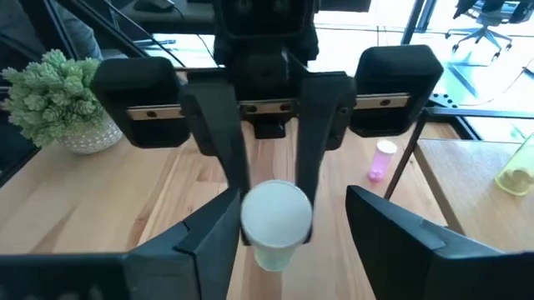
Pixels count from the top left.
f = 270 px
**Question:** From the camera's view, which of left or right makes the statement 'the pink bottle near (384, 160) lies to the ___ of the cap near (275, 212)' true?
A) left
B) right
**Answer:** B

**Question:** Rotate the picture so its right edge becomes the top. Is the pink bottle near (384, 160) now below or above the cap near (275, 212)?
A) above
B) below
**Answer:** A

